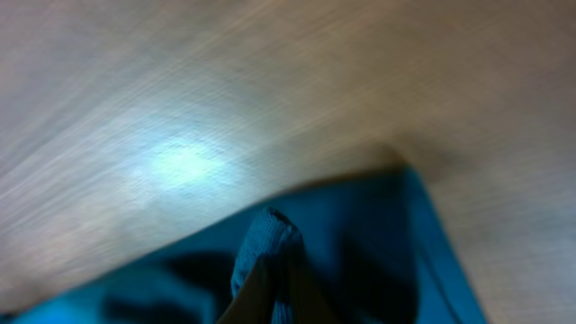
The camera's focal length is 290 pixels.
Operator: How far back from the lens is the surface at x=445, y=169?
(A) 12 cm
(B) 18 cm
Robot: (A)
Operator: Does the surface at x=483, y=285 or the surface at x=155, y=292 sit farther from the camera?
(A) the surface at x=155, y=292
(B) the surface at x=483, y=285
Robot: (A)
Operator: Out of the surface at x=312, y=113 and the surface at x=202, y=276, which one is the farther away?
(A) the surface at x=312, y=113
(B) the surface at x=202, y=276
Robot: (B)
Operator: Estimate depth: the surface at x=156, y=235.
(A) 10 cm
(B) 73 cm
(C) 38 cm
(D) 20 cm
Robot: (D)
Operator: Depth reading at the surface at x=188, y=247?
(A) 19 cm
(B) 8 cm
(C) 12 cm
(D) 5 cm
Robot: (A)
